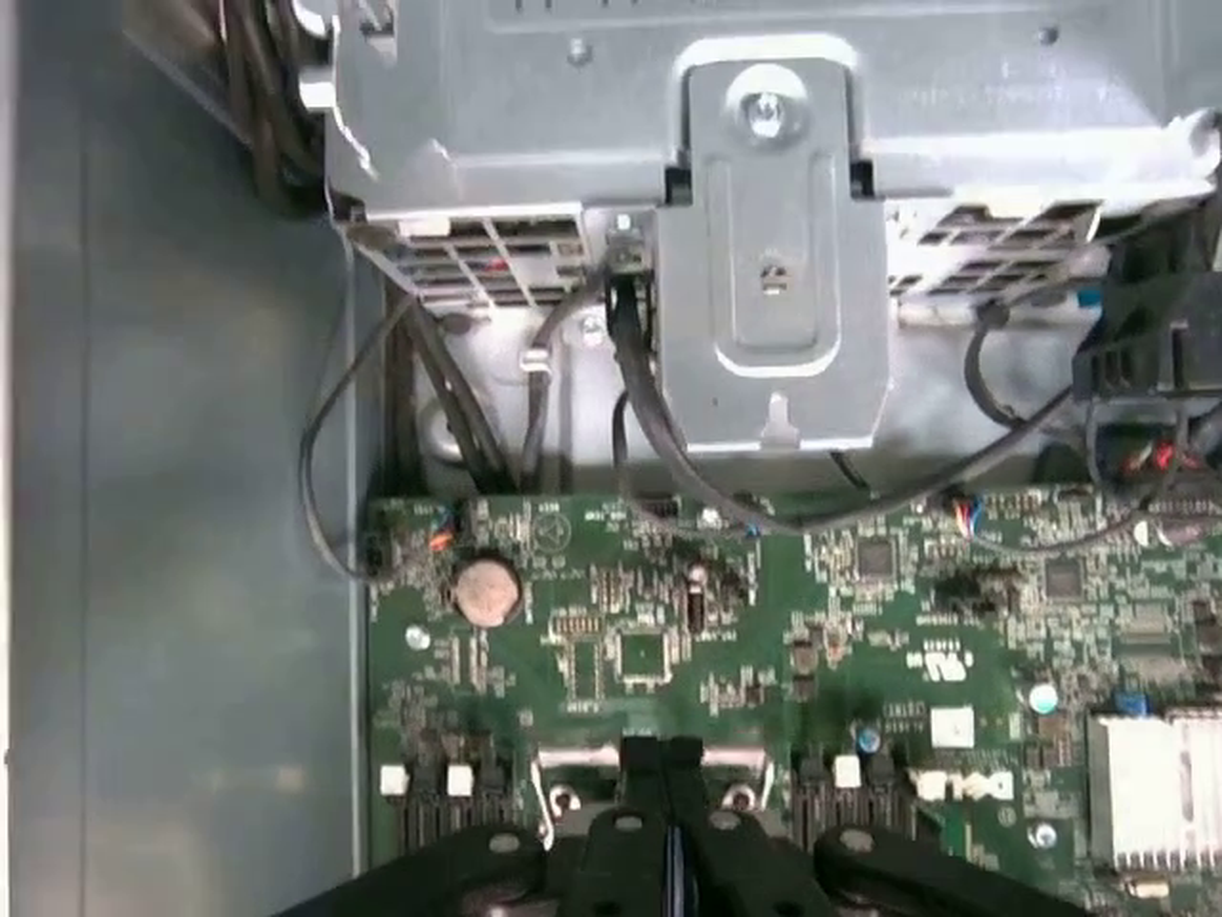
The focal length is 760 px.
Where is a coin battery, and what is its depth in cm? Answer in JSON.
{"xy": [487, 591], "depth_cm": 23.7}
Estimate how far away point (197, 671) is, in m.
0.16
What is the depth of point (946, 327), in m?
0.25
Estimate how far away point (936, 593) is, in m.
0.24
